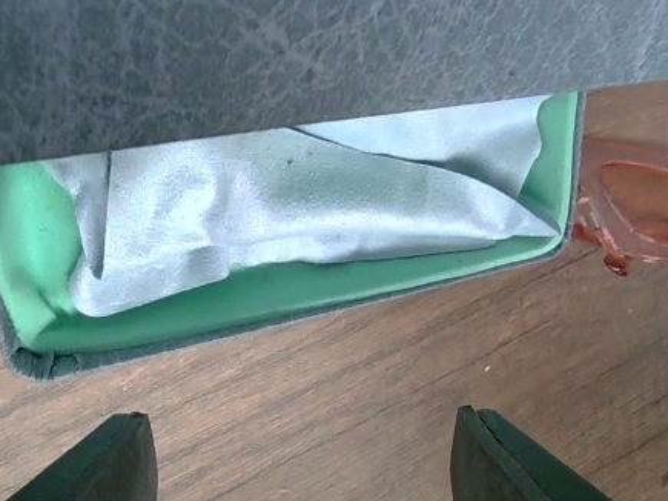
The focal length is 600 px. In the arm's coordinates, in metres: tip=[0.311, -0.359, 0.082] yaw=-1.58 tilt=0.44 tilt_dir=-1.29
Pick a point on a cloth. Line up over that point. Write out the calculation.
Cloth: at (180, 214)
Going straight down, the gripper lands at: (197, 295)
Gap right in the picture ≈ -0.004 m
Gap up in the picture ≈ 0.024 m
Picture right, in the arm's axes = (cos(yaw), sin(yaw)) = (cos(-1.58), sin(-1.58)) = (-0.009, -1.000)
Picture up, in the arm's axes = (-sin(yaw), cos(yaw)) = (1.000, -0.009)
Move = gap right × picture right + gap up × picture up = -0.004 × (-0.009, -1.000) + 0.024 × (1.000, -0.009) = (0.024, 0.004) m
Target = tip + move = (0.311, -0.359) + (0.024, 0.004) = (0.335, -0.355) m
Distance to move = √(0.024² + 0.004²) = 0.024 m
Lined up already (within 0.02 m)? 0.024 ≥ 0.02, so no
